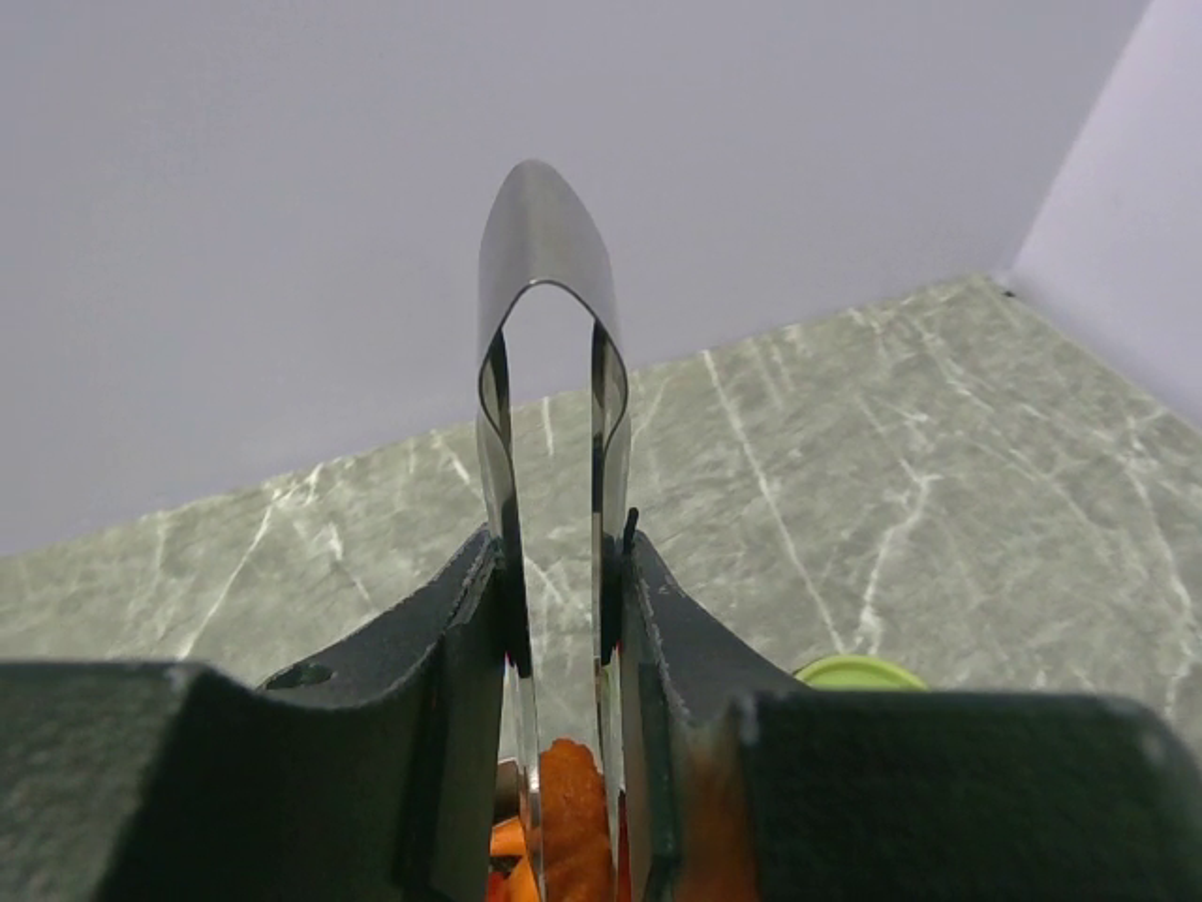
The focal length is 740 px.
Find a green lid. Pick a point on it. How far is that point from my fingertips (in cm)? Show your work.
Where the fingertips would meet: at (569, 543), depth ≈ 14.9 cm
Green lid: at (840, 671), depth ≈ 42.8 cm
Ahead = object depth − fingertip depth = 42.8 − 14.9 = 27.9 cm
Right of the fingertips ≈ 14.7 cm
Down from the fingertips ≈ 10.9 cm
Distance = √(ahead² + right² + down²) = √(27.9² + 14.7² + 10.9²) = 33.4 cm
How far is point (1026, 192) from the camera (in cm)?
69.5
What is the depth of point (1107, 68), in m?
0.622
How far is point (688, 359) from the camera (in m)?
0.627
